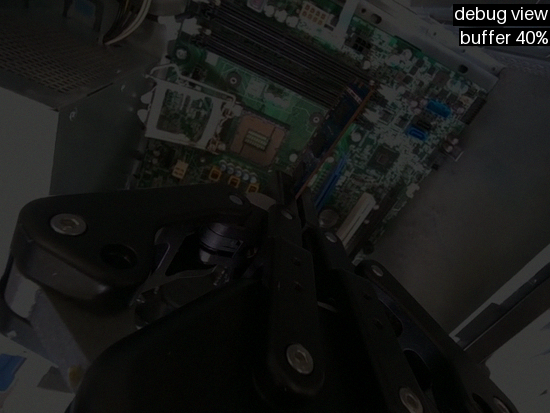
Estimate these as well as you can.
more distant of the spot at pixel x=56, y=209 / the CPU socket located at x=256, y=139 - the CPU socket located at x=256, y=139
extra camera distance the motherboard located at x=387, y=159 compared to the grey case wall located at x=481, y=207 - 6 cm
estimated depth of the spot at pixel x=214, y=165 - 31 cm
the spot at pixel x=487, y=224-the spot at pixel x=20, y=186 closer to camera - the spot at pixel x=20, y=186
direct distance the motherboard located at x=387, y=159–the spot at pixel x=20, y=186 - 27 cm
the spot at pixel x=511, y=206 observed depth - 23 cm
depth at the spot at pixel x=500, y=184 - 24 cm
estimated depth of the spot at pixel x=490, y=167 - 25 cm
